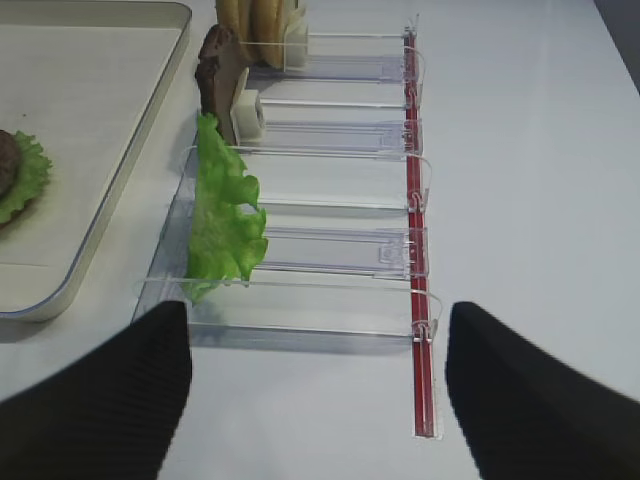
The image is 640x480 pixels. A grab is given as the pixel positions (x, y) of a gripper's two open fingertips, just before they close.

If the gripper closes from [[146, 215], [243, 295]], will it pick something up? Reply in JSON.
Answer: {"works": false, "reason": "slips"}

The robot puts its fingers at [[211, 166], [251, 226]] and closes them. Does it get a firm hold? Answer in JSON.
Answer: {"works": false, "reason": "too_narrow"}

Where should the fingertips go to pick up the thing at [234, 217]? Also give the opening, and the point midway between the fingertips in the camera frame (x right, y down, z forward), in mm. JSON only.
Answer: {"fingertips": [[172, 236], [270, 167]], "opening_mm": 70, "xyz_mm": [-56, -14, 277]}

